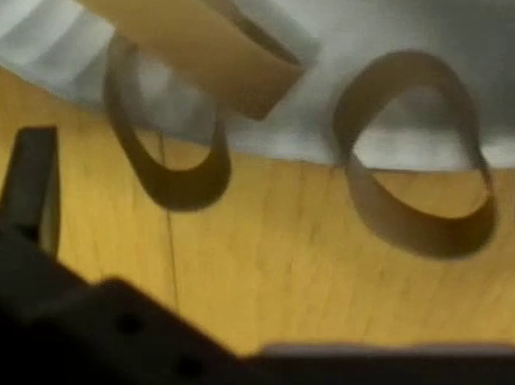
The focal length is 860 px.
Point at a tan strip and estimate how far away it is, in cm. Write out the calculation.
Pixel: (430, 236)
Endpoints: (346, 172), (479, 142)
Span in pixels = sqrt((479 - 346)^2 + (172 - 142)^2) = 136 px
Actual span ≈ 2.8 cm
Distance from the camera = focal length * actual span / span in pixels = 860 * 2.8 / 136 = 17.7 cm
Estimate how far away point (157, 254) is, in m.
0.269
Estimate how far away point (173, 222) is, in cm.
25.3
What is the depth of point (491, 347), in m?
0.290
